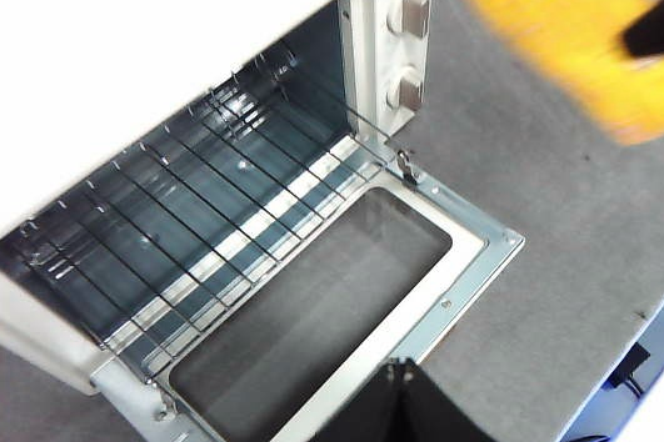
<question>from the fingertips, is the knobs at pixel column 412, row 91 under 90 cm away
True or false?</question>
<answer>true</answer>
